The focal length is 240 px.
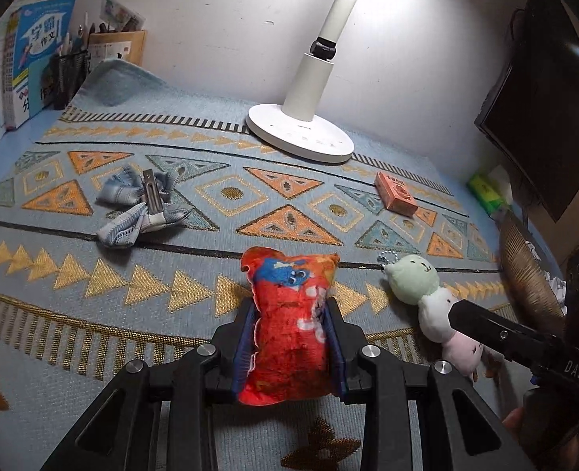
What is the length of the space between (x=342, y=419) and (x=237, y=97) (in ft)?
1.39

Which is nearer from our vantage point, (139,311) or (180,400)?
(180,400)

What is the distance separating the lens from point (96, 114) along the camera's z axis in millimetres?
220

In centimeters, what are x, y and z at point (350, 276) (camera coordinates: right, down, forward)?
(4.5, 3.0, 17.3)

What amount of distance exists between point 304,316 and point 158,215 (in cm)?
10.3

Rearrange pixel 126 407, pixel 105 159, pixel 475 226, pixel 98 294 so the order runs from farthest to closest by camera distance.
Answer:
pixel 475 226 > pixel 105 159 > pixel 98 294 > pixel 126 407

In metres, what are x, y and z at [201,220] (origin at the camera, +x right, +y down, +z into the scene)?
(-0.061, -0.011, 0.163)

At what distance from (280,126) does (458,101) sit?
16.16 inches

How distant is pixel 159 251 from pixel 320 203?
0.478 ft

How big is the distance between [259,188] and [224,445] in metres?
0.19

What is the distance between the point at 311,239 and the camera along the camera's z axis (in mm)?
186

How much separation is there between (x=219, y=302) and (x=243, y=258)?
0.094ft

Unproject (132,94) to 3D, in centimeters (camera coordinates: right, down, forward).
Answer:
(-22.5, -20.5, 25.3)

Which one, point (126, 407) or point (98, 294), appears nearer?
point (126, 407)

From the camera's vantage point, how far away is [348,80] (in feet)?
1.14

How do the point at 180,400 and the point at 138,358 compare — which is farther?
the point at 138,358

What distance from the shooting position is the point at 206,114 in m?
0.28

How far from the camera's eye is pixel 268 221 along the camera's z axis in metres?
0.18

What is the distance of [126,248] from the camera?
0.13 meters

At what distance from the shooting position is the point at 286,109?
0.32 m

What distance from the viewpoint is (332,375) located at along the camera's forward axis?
0.264ft

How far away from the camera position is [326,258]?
12.7cm

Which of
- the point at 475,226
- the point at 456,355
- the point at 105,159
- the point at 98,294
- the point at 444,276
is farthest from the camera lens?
the point at 475,226
